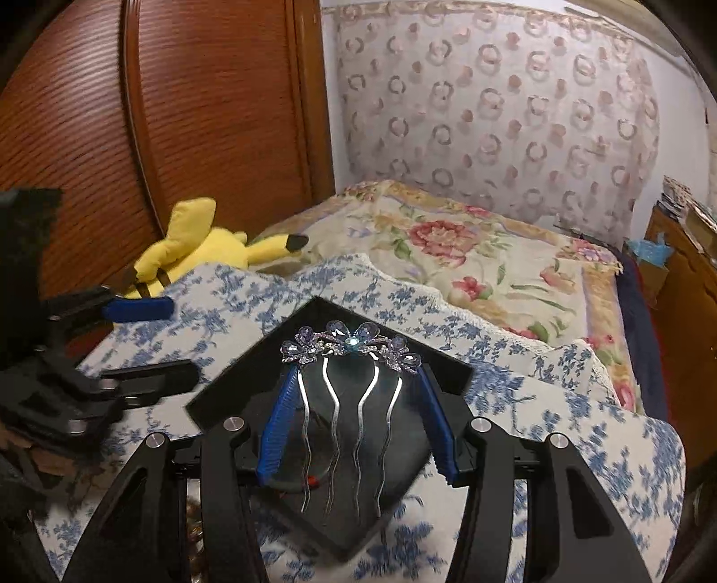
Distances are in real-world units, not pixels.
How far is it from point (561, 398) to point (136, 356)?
43.3 centimetres

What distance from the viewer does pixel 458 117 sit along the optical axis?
1423 mm

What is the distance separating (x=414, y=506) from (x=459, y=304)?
587 mm

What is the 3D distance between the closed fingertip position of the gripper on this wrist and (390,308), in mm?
495

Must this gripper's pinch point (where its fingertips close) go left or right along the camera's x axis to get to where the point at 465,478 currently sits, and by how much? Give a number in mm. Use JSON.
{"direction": "right", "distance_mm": 29}

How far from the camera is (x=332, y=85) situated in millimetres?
1621

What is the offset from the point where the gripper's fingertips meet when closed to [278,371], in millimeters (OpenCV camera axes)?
(-60, 14, 66)

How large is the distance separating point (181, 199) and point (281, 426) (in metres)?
0.89

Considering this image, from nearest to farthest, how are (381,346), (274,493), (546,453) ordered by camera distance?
(546,453), (381,346), (274,493)

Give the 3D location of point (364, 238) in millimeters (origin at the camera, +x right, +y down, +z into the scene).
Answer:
(24, -223, 943)

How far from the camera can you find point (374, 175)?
2011mm

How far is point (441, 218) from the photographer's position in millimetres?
1073

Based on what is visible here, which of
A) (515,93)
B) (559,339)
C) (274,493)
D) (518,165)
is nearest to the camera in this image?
(274,493)

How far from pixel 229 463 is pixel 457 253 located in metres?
0.91

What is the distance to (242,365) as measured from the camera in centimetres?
16.6

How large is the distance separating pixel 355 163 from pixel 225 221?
148.2cm

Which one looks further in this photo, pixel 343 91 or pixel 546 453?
pixel 343 91

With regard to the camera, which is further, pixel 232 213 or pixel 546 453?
pixel 232 213

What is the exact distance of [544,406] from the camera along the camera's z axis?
172 mm

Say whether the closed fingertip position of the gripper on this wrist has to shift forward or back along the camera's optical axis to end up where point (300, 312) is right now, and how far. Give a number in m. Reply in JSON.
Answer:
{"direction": "forward", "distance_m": 0.068}

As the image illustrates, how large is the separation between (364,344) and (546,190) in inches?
75.90

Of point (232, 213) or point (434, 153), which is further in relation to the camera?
point (434, 153)

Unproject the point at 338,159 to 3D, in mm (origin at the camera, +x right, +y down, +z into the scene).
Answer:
(-155, -1155, 2023)

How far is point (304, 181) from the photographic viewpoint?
117.6 centimetres

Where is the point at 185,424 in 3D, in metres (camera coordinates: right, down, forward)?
(-0.144, 0.102, 0.183)

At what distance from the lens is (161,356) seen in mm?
240

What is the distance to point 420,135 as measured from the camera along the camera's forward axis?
1632mm
